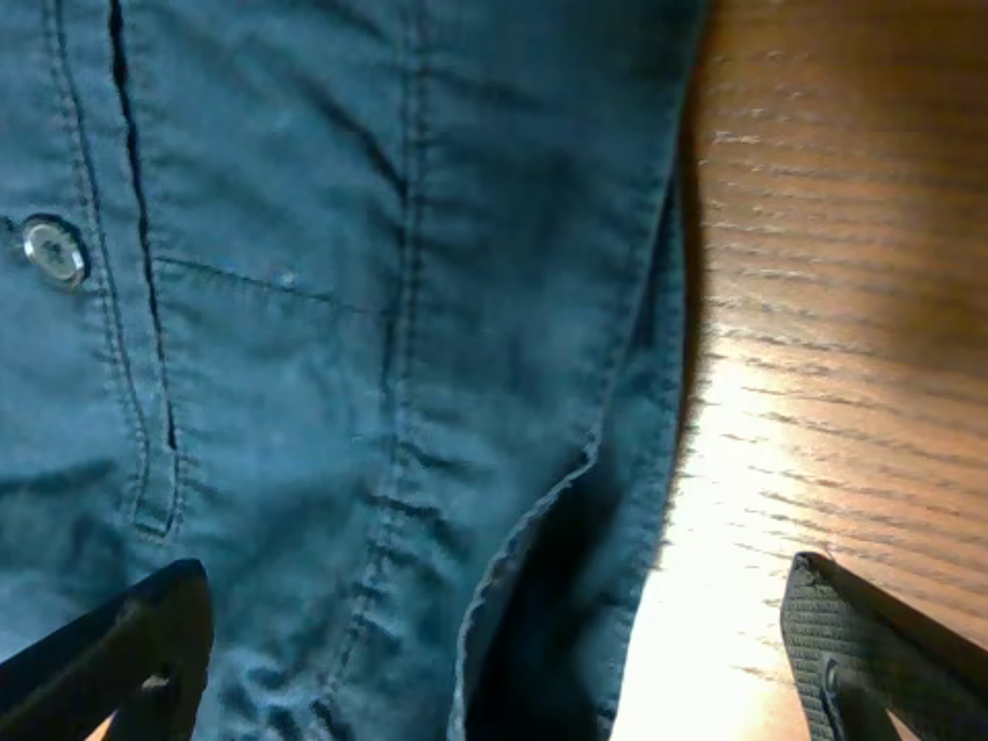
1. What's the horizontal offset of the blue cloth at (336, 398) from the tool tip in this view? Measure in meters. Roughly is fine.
0.03 meters to the left.
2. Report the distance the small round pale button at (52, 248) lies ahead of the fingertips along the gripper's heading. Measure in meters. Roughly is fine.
0.08 meters more.
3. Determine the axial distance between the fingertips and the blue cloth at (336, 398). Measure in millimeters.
About 57 millimeters.
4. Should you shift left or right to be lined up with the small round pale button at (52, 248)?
Looks like left.
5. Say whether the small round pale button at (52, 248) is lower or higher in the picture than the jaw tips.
The small round pale button at (52, 248) is higher in the picture.
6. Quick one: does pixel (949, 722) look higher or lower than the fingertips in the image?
Pixel (949, 722) is lower in the image.
